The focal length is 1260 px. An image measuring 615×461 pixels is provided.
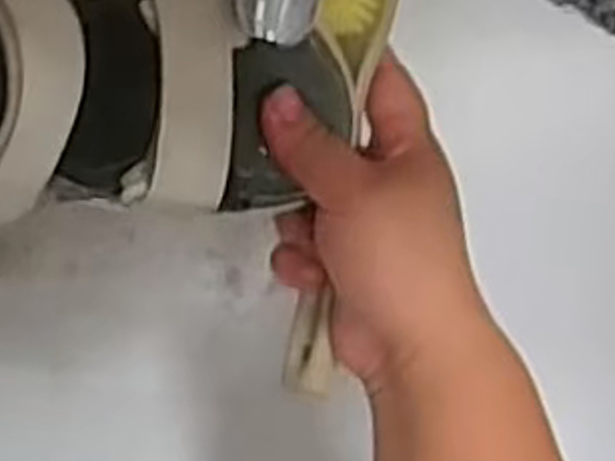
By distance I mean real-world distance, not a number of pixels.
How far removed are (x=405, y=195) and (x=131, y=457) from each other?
0.22 metres

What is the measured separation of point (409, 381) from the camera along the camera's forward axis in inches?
17.49

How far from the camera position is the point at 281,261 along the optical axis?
49.8 centimetres

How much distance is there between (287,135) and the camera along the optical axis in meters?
0.46

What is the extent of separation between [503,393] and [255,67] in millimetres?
148

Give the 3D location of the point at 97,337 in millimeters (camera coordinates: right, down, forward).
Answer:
(-102, 52, 606)

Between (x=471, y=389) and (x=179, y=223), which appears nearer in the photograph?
(x=471, y=389)

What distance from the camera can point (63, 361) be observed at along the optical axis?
0.60 meters

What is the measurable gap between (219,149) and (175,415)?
21.3 centimetres

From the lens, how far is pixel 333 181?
456 mm

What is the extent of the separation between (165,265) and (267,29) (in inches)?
8.97

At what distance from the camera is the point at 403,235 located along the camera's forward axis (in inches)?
17.73

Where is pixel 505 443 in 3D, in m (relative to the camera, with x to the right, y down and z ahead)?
(0.065, 0.071, 0.430)

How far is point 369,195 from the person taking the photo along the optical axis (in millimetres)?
454

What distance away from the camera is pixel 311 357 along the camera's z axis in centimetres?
48.3

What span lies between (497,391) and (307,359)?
8.0 centimetres

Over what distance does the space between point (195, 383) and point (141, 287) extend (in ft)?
0.18

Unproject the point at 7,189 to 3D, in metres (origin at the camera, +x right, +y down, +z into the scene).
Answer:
(-0.096, -0.013, 0.398)

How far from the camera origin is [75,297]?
603 mm
